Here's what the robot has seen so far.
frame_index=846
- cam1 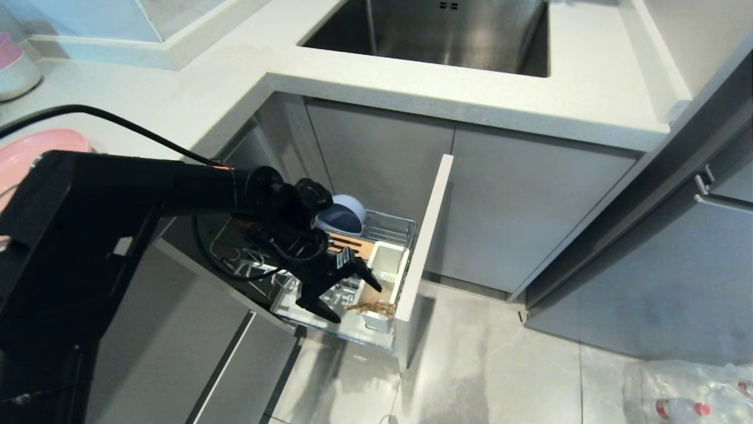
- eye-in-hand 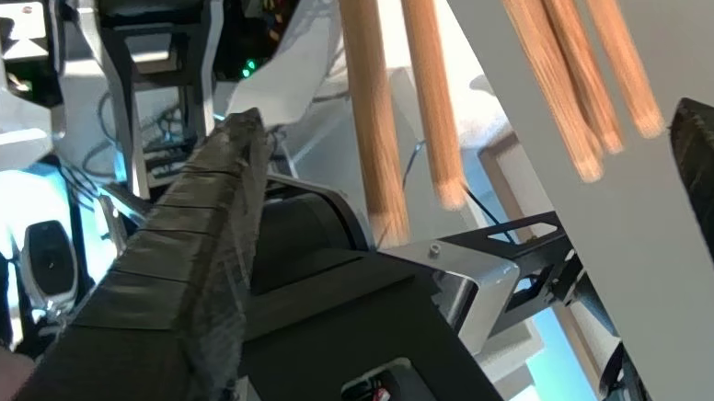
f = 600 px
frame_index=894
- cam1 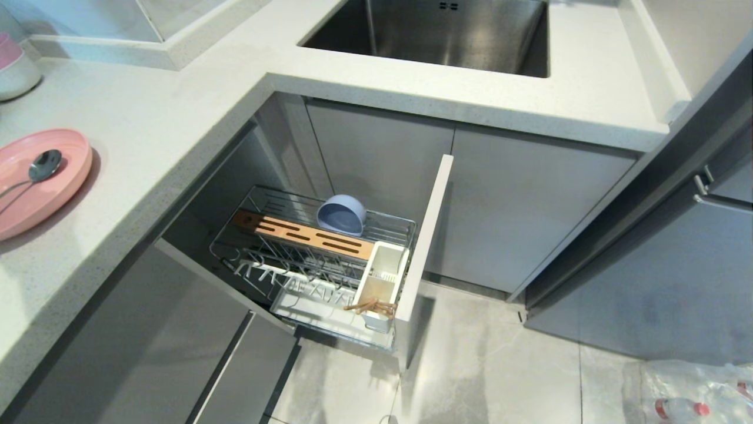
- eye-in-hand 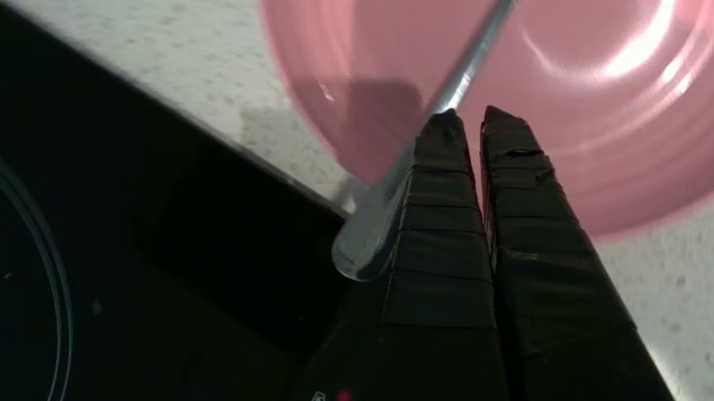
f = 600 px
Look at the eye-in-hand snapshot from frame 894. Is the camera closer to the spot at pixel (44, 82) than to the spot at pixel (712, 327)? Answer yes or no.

No

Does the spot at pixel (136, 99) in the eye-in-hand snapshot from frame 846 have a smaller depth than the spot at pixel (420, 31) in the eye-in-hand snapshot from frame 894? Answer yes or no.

No

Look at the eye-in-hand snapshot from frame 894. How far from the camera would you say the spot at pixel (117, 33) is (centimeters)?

25.5 centimetres

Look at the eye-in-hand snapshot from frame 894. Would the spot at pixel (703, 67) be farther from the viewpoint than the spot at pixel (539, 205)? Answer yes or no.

Yes

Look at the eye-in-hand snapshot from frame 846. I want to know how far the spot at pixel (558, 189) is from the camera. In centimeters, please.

18.9 centimetres

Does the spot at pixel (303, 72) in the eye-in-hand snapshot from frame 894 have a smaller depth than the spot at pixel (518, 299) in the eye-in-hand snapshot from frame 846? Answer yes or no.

Yes

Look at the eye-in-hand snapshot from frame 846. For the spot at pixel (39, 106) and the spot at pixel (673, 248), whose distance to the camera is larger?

The spot at pixel (39, 106)

